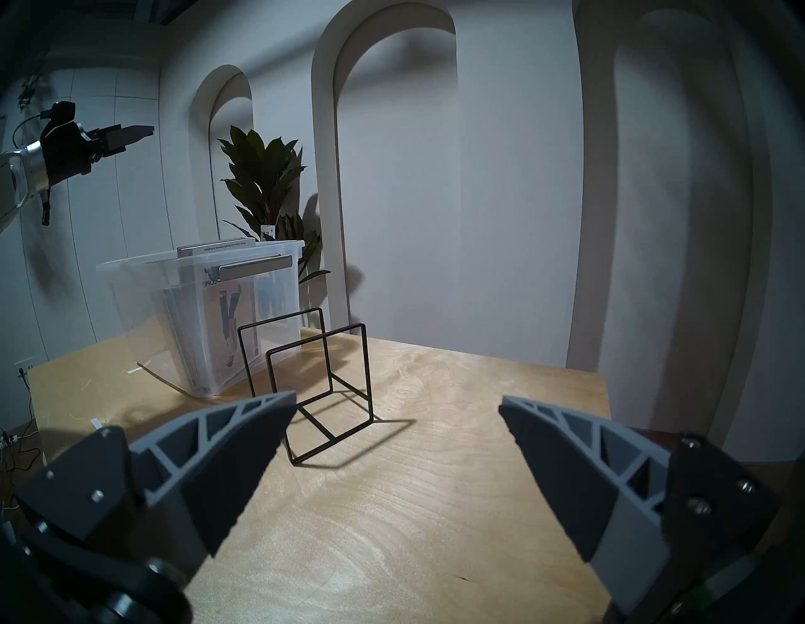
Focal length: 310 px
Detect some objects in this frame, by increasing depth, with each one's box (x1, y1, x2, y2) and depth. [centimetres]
- clear plastic storage bin: [97, 241, 304, 397], 41.4 cm
- green potted plant: [219, 126, 330, 284], 147.0 cm

